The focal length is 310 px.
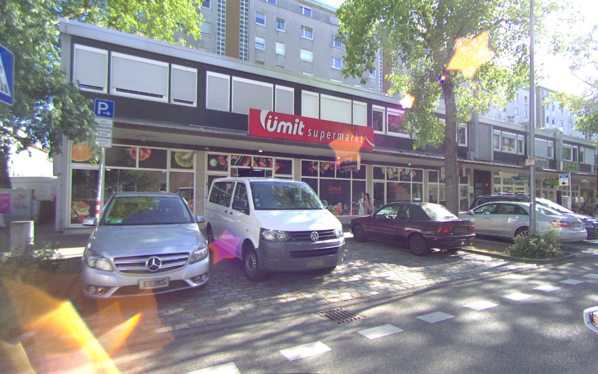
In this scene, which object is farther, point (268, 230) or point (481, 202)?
point (481, 202)

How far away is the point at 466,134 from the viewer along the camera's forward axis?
21.6 metres

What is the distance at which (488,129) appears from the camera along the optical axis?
75.1 feet

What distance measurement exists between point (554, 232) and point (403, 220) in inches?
199

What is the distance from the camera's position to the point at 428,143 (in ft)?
36.7

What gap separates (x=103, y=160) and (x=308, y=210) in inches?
358

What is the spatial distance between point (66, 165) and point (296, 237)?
9769 mm

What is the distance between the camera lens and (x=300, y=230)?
5457 millimetres

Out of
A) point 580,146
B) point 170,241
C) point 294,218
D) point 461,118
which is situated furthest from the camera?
point 580,146

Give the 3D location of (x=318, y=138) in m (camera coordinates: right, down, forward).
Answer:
(0.73, -2.07, 13.13)

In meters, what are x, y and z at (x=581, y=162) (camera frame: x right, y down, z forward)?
(27.83, -2.57, 30.44)

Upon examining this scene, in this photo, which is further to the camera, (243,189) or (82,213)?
(82,213)

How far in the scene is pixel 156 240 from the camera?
4.63m

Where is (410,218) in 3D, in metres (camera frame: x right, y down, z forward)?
(3.11, 0.81, 8.76)

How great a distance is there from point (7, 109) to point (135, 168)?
861 centimetres

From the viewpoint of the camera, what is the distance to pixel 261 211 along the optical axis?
228 inches

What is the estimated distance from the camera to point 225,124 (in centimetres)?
1336

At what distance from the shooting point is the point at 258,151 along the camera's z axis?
13.3 m

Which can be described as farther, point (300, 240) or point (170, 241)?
point (300, 240)

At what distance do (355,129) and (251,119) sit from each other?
5065mm

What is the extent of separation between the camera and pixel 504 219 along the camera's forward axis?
36.1ft

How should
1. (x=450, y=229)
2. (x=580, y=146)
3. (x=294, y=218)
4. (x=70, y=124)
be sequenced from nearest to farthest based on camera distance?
(x=294, y=218) → (x=70, y=124) → (x=450, y=229) → (x=580, y=146)

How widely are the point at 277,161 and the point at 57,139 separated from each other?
371 inches
